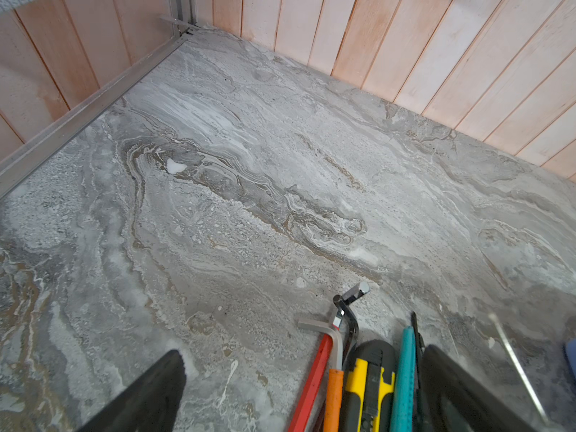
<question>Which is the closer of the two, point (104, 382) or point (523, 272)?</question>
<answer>It looks like point (104, 382) is nearer.</answer>
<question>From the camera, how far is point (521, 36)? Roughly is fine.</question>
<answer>About 15 inches.</answer>
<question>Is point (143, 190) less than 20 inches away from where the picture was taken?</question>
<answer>yes</answer>
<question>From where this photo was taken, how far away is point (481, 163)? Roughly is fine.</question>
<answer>17 inches.</answer>
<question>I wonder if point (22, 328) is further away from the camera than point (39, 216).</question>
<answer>no</answer>
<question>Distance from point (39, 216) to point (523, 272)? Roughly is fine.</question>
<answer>22 inches or so.</answer>
